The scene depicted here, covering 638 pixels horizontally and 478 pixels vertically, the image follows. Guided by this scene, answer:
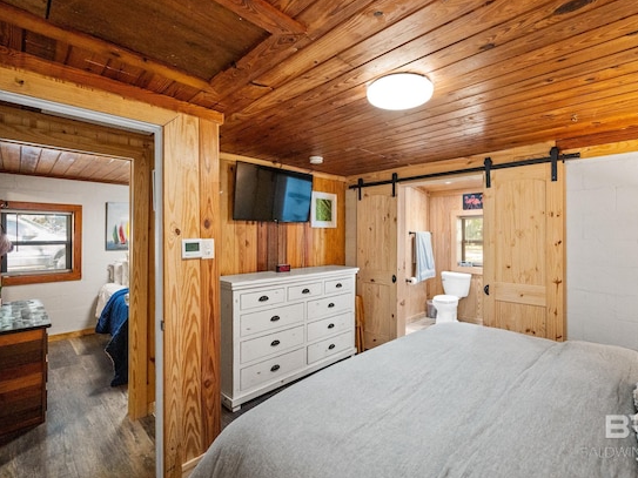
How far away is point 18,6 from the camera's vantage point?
3.94 feet

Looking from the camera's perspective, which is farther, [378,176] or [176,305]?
[378,176]

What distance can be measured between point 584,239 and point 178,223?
3001 mm

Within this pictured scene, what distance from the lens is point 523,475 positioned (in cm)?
89

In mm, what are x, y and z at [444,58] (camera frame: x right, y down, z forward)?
(566, -811, 1400)

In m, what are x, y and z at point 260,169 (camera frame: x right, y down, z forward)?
(-0.58, -0.69, 3.24)

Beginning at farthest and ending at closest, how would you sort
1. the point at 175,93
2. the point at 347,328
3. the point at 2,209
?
the point at 2,209 > the point at 347,328 > the point at 175,93

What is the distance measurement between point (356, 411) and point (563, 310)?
2.32m

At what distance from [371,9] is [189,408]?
2164mm

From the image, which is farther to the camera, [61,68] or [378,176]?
[378,176]

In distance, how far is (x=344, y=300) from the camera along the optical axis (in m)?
3.61

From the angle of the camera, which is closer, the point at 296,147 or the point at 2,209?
the point at 296,147

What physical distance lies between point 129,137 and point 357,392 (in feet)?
7.88

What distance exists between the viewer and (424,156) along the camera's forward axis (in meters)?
3.15

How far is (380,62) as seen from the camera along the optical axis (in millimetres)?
1460

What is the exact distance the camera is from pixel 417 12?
3.65 feet

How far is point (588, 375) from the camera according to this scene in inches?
57.2

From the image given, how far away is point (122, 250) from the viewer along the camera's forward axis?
17.1 ft

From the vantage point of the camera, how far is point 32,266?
15.4 feet

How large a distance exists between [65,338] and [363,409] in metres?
5.10

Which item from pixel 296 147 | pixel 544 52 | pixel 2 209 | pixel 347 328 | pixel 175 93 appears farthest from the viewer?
pixel 2 209

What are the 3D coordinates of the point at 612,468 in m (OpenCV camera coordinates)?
(0.86, 0.67, 0.91)

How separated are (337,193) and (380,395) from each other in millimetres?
3139
